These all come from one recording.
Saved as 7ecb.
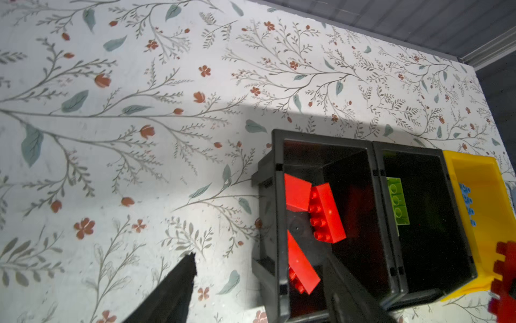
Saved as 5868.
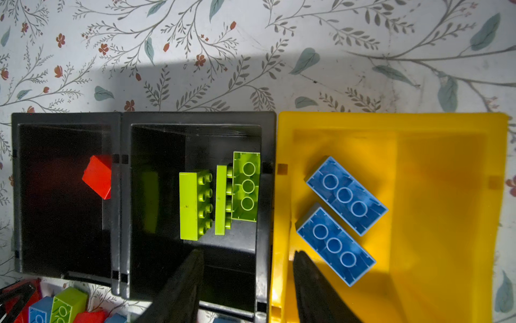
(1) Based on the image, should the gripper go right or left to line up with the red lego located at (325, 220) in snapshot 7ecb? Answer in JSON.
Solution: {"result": "right"}
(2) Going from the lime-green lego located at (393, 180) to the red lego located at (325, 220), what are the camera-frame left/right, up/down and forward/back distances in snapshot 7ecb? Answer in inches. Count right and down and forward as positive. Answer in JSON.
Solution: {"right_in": -4.9, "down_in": 1.5, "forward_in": -2.3}
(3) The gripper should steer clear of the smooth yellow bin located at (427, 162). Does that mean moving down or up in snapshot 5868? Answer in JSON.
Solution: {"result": "down"}
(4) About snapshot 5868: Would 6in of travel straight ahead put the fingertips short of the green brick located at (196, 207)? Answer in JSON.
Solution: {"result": false}
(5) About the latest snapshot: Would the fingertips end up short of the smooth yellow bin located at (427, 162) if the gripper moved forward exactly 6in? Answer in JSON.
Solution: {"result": false}
